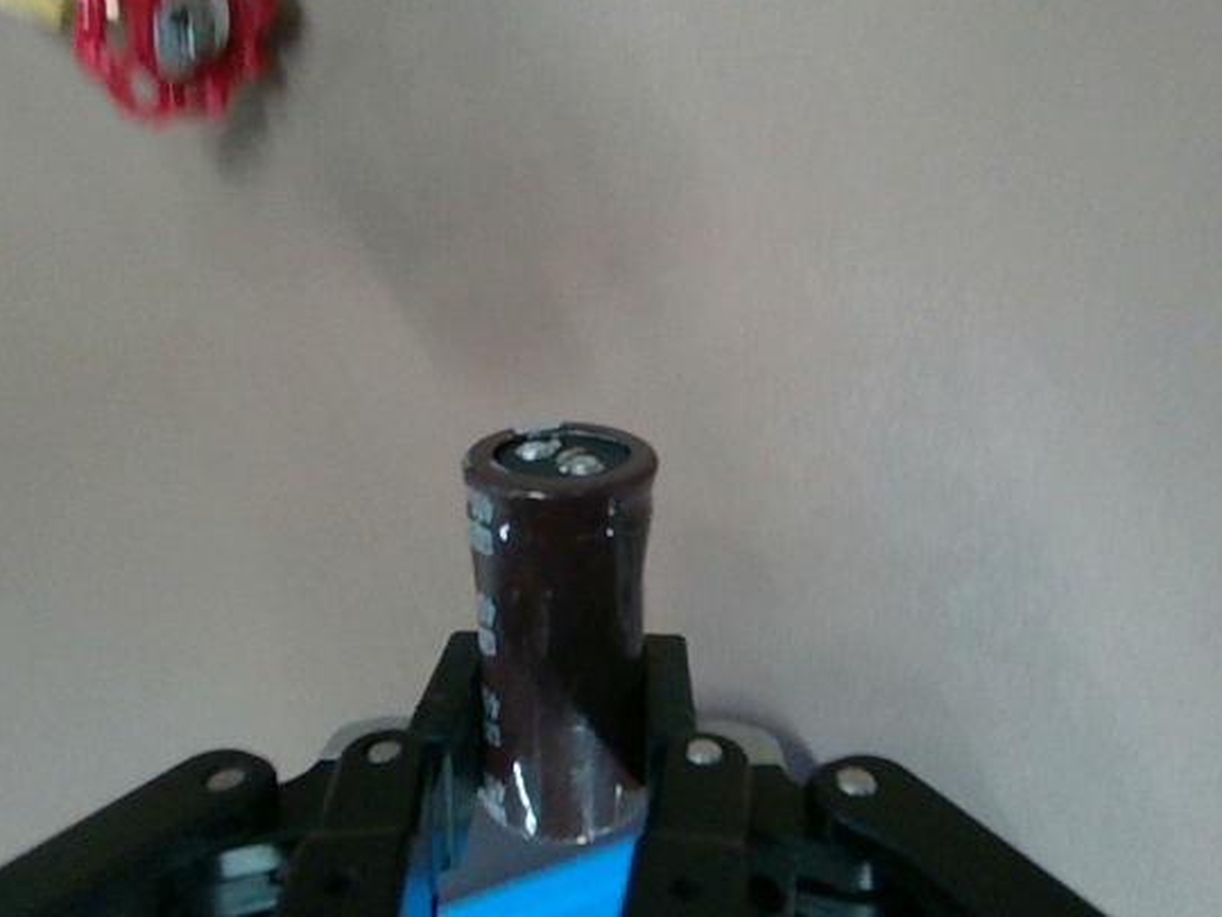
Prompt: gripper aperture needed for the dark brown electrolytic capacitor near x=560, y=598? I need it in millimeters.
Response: 25 millimeters

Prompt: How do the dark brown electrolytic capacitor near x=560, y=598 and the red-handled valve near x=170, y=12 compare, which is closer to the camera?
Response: the dark brown electrolytic capacitor

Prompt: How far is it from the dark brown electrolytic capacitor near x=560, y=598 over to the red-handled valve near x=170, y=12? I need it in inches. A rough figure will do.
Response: 7 inches

